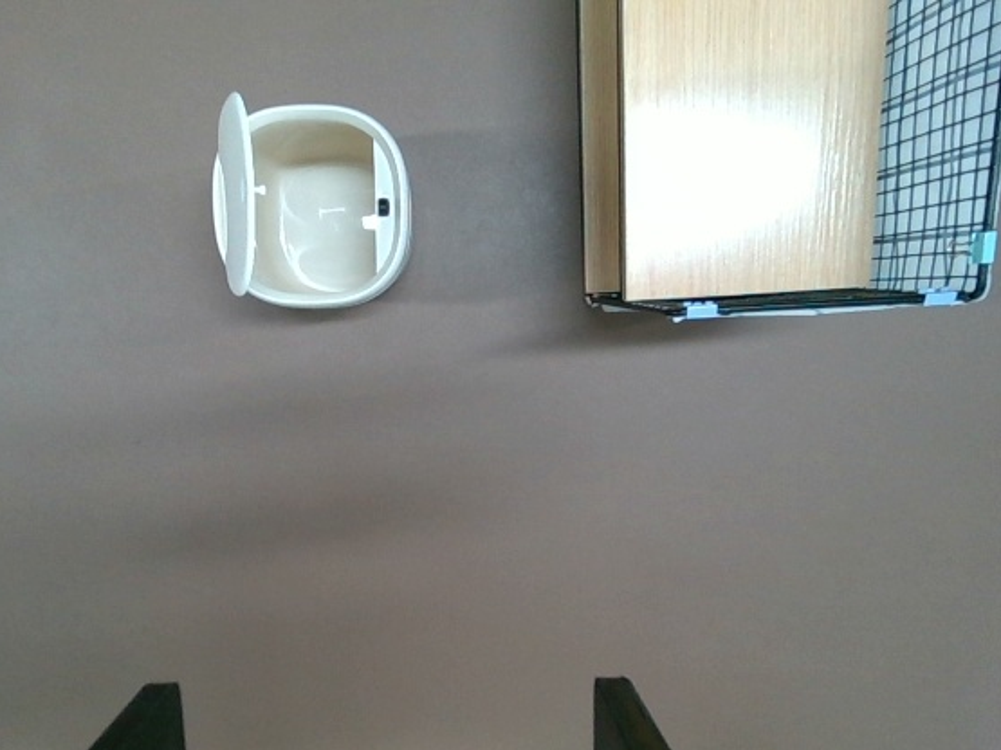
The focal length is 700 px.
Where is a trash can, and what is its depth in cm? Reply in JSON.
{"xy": [312, 202], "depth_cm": 58.9}
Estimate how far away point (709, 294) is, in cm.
43.9
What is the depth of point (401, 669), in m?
0.684
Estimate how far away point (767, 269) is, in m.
0.435
